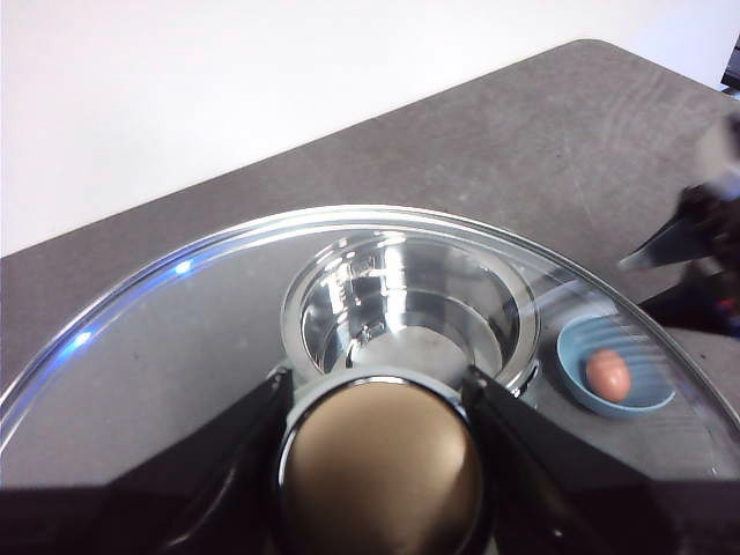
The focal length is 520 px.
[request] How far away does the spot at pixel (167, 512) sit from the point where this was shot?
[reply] 6.9 cm
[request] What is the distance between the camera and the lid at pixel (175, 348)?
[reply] 57.1 cm
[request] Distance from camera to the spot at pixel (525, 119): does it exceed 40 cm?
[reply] yes
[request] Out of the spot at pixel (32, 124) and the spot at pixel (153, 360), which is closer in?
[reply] the spot at pixel (153, 360)
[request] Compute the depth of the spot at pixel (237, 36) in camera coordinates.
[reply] 75.8 cm
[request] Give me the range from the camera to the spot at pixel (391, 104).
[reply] 98.3 cm
